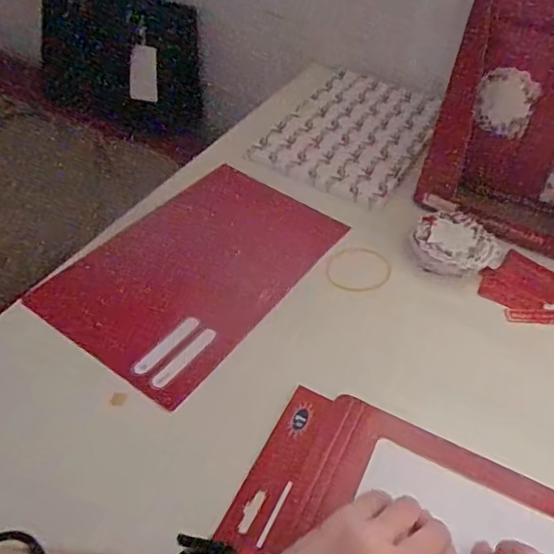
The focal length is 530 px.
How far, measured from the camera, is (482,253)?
496 mm

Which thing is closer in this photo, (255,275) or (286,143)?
(255,275)

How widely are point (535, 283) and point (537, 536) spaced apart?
0.238m

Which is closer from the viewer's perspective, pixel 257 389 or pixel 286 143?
pixel 257 389

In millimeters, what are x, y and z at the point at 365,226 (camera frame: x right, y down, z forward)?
(92, -52, 547)

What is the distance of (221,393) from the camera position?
42.9 centimetres

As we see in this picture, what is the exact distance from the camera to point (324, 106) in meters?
0.703

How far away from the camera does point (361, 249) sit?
0.520 m

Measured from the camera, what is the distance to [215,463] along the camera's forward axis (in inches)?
16.54

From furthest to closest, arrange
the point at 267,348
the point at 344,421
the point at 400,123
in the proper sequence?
the point at 400,123 > the point at 267,348 > the point at 344,421

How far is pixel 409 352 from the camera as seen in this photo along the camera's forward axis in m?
0.459

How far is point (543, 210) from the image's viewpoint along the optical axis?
1.762 ft

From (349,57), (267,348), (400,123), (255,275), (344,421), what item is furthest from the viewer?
(349,57)

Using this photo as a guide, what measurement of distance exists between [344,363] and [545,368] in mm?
176

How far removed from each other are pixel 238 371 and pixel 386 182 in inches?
11.42

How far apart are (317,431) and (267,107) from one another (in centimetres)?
44.4

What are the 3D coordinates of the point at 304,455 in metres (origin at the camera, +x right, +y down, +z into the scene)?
(0.021, 0.126, 0.384)

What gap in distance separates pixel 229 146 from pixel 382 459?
0.398 m

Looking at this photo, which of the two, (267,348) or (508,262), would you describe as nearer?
(267,348)

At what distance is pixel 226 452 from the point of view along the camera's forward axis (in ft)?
1.387

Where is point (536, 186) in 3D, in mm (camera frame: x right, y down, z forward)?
(272, -95, 535)

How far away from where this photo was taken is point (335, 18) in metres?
0.766

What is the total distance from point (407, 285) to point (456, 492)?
0.190m
